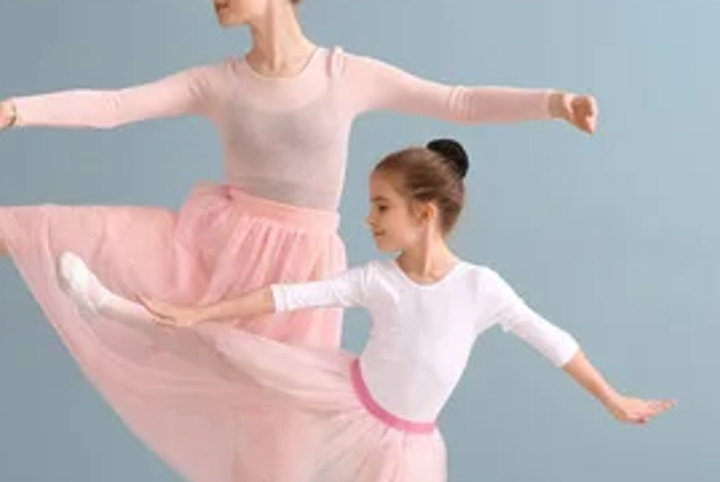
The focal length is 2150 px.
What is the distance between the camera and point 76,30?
4.43 metres

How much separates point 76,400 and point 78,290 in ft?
3.17

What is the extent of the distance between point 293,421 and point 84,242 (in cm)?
46

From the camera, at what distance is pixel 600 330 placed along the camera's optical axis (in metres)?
4.50

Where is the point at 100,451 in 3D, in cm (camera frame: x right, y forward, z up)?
(-54, 442, -43)

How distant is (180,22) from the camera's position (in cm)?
445

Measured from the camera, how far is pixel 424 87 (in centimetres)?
374

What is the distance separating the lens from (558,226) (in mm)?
4502

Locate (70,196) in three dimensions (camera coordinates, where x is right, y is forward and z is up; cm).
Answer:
(-59, 440, 9)

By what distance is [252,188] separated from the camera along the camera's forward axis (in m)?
3.67

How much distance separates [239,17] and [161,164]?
82 centimetres

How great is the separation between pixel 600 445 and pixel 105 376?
1325 mm

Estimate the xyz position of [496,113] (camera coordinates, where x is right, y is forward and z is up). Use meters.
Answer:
(0.23, 3.69, 0.22)

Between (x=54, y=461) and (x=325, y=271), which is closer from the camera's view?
(x=325, y=271)

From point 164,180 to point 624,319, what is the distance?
3.28ft

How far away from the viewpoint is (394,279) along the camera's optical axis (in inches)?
139

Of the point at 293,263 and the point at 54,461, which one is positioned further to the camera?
the point at 54,461

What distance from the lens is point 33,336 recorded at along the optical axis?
4.40 metres

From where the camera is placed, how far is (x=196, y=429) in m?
3.59

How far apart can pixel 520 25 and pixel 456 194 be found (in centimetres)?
108

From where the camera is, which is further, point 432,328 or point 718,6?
point 718,6
